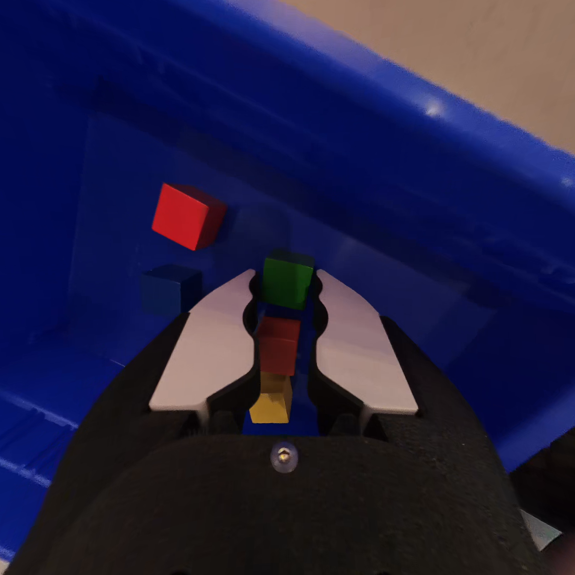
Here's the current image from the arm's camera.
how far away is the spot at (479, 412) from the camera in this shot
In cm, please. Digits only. 12.8
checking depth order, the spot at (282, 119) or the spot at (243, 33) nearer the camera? spot at (243, 33)
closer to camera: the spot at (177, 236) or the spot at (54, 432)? spot at (177, 236)
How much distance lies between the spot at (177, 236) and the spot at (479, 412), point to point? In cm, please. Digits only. 18.4
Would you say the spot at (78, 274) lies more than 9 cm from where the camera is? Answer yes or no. Yes.
